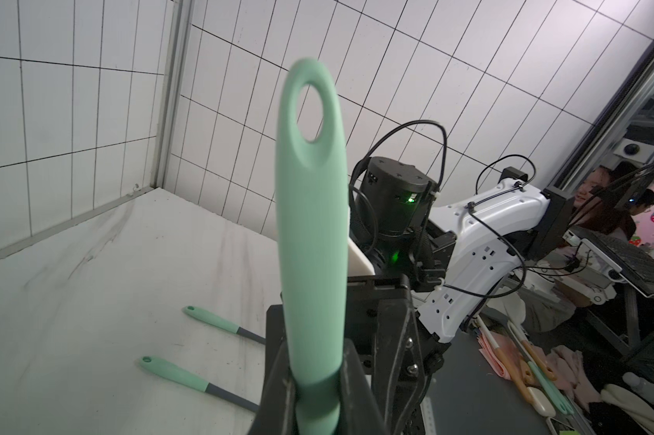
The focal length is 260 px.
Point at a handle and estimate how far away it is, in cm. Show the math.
Pixel: (196, 312)
Edges: (185, 307), (237, 330)
Apparent size = sqrt((237 - 185)^2 + (330 - 307)^2) = 57 px
True size ≈ 10.4 cm
Distance = focal length * true size / apparent size = 260 * 10.4 / 57 = 47.4 cm
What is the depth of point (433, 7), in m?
0.564
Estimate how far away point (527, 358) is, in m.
0.708
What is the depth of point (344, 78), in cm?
63.5
